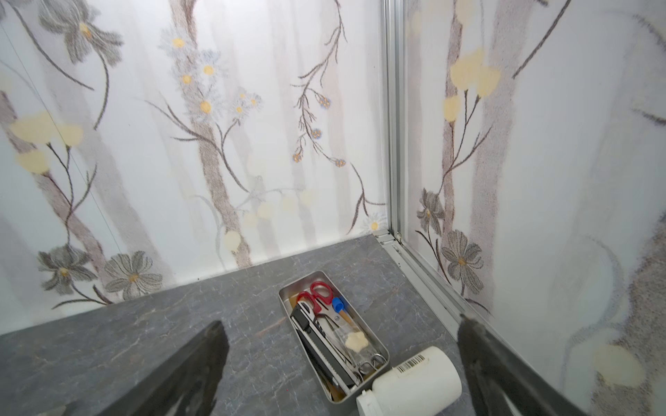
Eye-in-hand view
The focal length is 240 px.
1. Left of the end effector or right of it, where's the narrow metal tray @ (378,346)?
Right for the narrow metal tray @ (378,346).
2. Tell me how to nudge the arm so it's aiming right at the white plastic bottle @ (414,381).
The move is 3.0 inches to the right and 7.1 inches down.
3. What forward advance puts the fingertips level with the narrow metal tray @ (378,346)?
About 5.3 inches along the axis.
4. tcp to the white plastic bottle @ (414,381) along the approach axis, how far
3.0 inches more.
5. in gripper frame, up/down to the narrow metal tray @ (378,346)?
That's 8.4 inches down, gripper frame.
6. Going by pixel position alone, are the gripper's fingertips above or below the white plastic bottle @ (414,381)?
In the image, the gripper's fingertips are above the white plastic bottle @ (414,381).
